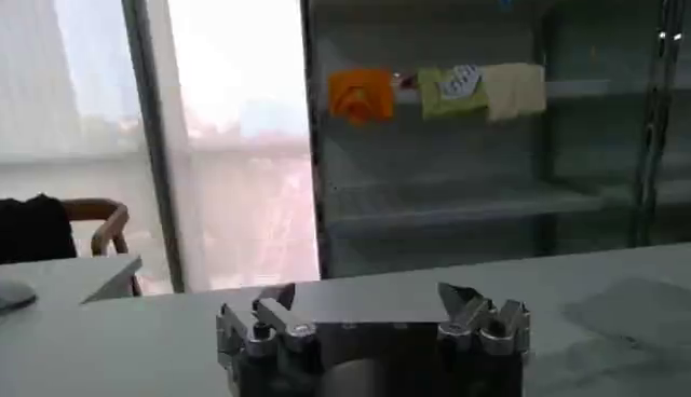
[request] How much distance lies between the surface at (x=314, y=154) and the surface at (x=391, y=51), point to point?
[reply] Measured point to point, the surface at (x=314, y=154) and the surface at (x=391, y=51) are 68.8 cm apart.
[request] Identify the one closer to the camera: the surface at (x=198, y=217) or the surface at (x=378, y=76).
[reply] The surface at (x=198, y=217) and the surface at (x=378, y=76) differ in depth, and the closer of them is the surface at (x=378, y=76).
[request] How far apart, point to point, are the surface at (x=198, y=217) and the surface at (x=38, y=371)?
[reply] A string stretched from the surface at (x=198, y=217) to the surface at (x=38, y=371) would measure 133.9 cm.
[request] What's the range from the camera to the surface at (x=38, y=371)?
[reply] The picture puts the surface at (x=38, y=371) at a depth of 36.9 cm.
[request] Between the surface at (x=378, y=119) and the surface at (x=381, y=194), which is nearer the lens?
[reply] Between the surface at (x=381, y=194) and the surface at (x=378, y=119), the one that comes first in depth is the surface at (x=378, y=119).
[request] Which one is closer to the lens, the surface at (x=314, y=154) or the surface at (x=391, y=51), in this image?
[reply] Comparing how far the surface at (x=314, y=154) and the surface at (x=391, y=51) are from the camera, the nearer is the surface at (x=314, y=154).
